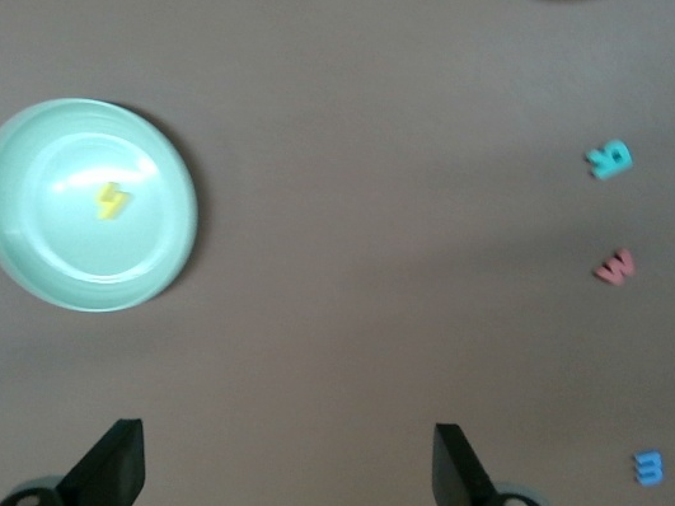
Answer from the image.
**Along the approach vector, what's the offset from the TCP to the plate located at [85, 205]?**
Counting only the direction the gripper points, the plate located at [85, 205] is ahead of the jaw tips by 0.318m.

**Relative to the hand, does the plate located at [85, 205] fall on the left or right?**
In this image, the plate located at [85, 205] sits on the gripper's left.

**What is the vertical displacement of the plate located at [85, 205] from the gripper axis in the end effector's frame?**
Seen from the wrist camera, the plate located at [85, 205] sits off the gripper axis vertically, at 0.088m up.

